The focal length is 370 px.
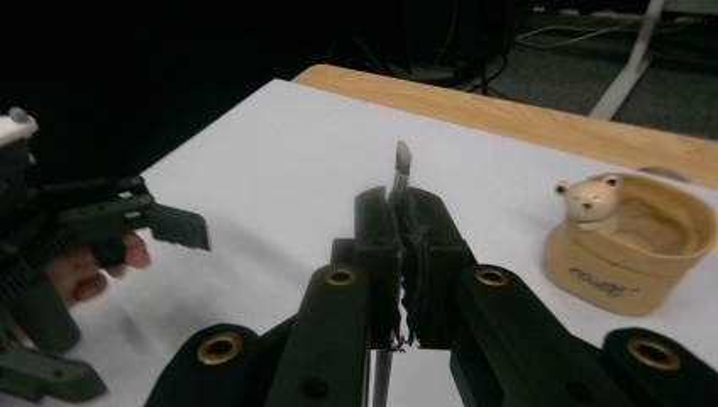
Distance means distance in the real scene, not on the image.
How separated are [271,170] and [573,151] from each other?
1.151 feet

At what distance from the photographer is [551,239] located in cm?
28.8

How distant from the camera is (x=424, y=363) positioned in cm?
26.8

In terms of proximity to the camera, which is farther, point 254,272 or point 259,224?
point 259,224

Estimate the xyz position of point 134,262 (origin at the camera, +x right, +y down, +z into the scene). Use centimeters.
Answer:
(-14.9, 3.9, 24.3)

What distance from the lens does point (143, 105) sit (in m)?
0.988

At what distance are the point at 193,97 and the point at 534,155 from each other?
1.033 meters

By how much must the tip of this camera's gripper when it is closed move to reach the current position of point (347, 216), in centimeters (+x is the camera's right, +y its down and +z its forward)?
(-1.9, 0.7, 26.8)

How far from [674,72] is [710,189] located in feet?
4.878

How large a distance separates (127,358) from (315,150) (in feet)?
0.955

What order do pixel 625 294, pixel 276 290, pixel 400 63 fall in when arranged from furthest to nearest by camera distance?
pixel 400 63 > pixel 276 290 > pixel 625 294

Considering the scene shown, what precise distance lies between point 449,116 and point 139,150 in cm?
88.7

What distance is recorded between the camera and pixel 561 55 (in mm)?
1637

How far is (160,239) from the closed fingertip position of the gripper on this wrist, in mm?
182

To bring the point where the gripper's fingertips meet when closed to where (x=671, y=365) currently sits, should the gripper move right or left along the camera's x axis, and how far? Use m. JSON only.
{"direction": "right", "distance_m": 0.036}

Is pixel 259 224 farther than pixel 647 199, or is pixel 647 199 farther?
pixel 259 224

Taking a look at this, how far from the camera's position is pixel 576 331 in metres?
0.263

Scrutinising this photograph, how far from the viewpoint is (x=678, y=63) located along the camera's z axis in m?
1.425

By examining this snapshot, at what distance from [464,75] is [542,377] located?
175.8 cm

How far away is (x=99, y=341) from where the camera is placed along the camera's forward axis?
13.18 inches

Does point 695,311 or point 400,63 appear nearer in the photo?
point 695,311

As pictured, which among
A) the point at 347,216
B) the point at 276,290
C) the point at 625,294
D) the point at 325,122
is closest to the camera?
the point at 625,294

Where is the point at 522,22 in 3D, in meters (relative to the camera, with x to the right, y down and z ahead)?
(0.815, -0.894, 1.816)

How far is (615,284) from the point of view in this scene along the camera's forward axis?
0.240 meters

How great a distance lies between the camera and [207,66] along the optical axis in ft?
3.708

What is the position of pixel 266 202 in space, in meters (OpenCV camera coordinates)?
(-0.104, 0.000, 0.420)

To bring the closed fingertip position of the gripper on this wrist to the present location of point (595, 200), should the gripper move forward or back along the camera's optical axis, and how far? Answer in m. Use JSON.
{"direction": "forward", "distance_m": 0.104}
